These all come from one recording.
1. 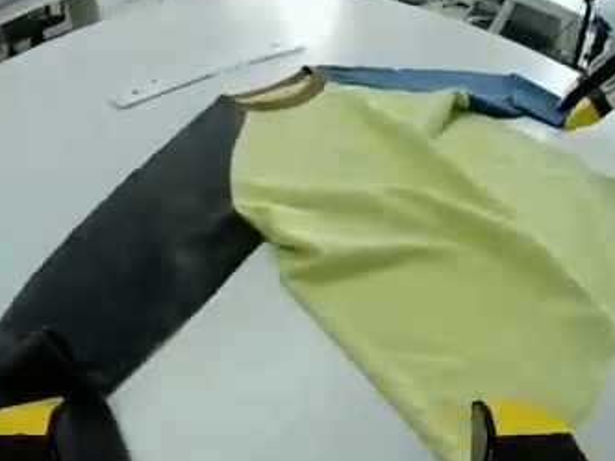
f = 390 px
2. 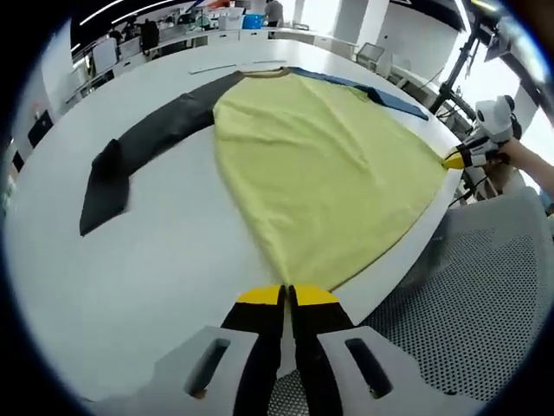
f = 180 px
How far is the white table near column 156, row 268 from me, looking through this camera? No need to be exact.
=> 12 centimetres.
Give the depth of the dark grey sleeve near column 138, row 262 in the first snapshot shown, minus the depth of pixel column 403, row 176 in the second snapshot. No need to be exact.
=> 4 centimetres.
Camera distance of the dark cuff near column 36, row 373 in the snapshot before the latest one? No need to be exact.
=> 16 centimetres.
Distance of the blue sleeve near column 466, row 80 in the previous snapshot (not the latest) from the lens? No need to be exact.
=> 48 centimetres.
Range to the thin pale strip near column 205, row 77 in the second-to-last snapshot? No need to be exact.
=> 47 centimetres.
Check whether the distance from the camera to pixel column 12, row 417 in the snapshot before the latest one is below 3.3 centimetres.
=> Nope.
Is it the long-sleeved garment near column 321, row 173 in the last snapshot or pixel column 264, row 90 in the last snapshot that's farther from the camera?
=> Pixel column 264, row 90 in the last snapshot.
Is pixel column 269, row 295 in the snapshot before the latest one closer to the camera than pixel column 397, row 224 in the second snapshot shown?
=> Nope.
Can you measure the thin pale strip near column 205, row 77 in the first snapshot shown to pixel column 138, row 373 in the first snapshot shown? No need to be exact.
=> 40 centimetres.
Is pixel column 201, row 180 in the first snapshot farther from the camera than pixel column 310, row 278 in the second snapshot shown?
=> Yep.
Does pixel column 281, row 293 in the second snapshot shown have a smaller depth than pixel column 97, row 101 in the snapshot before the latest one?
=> Yep.
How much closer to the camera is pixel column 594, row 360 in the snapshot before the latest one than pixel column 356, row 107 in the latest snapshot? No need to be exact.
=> 10 centimetres.
